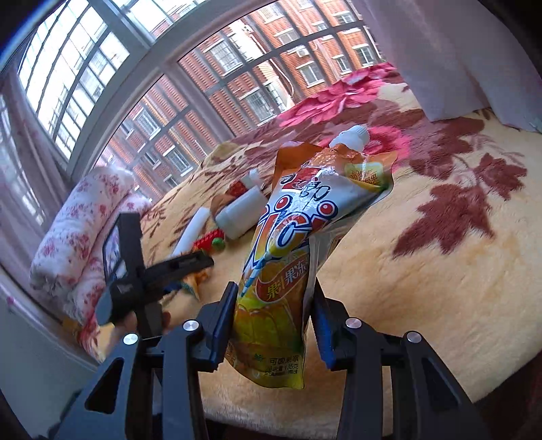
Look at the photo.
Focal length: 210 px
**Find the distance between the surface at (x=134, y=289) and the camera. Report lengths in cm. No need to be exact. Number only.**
15

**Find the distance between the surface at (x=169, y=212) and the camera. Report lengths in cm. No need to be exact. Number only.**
59

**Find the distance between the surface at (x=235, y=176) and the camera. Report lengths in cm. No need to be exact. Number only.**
48

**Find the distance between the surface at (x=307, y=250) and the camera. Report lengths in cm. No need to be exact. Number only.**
9

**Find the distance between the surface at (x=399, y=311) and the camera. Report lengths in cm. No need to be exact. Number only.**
11

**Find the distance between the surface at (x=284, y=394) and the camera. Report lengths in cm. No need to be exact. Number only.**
11

